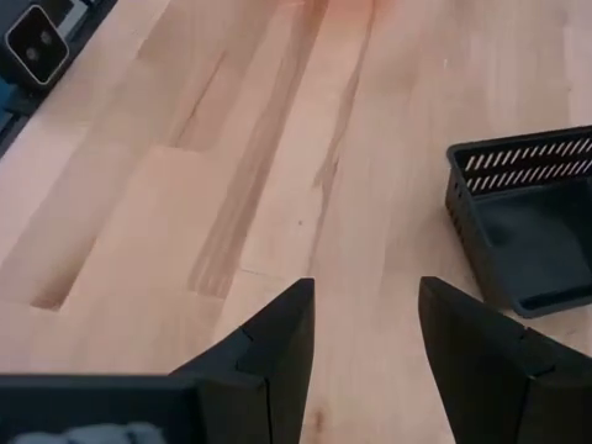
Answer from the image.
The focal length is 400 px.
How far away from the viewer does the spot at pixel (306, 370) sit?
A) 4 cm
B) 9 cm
B
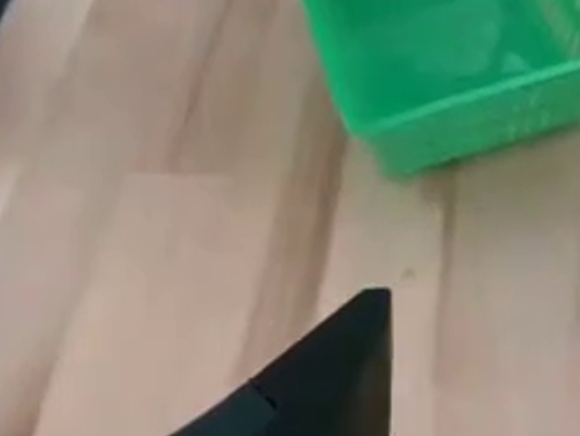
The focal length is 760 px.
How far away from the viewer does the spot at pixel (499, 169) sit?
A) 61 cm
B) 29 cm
B
